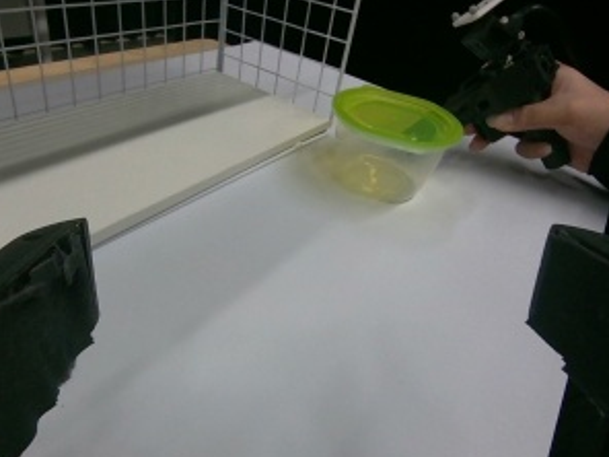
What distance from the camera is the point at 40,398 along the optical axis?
0.229 ft

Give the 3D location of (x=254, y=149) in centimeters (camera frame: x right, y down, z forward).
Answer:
(-4.3, -6.6, 36.9)

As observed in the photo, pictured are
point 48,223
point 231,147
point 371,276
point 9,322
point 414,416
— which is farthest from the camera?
point 231,147

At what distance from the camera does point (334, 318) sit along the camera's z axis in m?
0.256

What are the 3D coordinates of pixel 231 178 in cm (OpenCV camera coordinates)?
(-5.8, -3.9, 34.6)

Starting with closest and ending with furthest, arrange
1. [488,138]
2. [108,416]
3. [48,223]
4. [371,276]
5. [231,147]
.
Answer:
[108,416] < [48,223] < [371,276] < [231,147] < [488,138]

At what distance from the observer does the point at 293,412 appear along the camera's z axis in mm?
204

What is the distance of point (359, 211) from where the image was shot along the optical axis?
350mm

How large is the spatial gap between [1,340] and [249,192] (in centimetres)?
28.5

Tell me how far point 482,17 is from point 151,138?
0.303 metres

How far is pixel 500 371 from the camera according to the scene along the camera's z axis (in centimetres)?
24.9

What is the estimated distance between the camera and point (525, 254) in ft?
1.131

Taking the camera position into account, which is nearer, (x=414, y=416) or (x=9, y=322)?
(x=9, y=322)

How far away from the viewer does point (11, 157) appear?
0.294 meters

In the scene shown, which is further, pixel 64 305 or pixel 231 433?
pixel 231 433

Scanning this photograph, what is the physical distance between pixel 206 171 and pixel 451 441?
0.756 ft

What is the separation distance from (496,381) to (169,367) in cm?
16.9

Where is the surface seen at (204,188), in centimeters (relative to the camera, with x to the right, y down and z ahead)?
(-7.4, -3.0, 32.4)

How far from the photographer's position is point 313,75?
58.1 cm

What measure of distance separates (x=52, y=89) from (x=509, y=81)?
41.2cm

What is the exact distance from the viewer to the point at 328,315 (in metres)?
0.256

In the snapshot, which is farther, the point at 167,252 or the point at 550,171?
the point at 550,171

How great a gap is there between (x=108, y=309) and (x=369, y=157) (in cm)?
22.6
